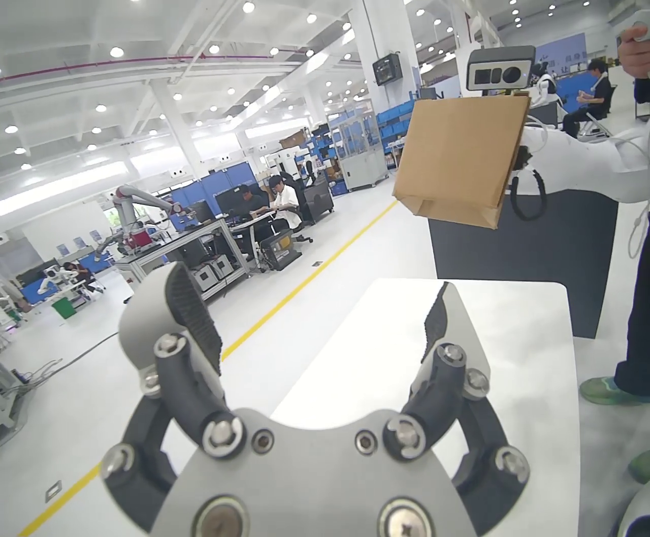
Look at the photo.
[request] Can you tell if the carton located at <460, 156> is closer to the camera than the surface at <555, 261>?
[reply] Yes.
[request] Which sits in front relative to the camera, the surface at <69, 273> or the surface at <83, 492>?
[reply] The surface at <83, 492>.
[request] What depth would a depth sensor at the camera report for the surface at <559, 391>?
[reply] 0.43 m.
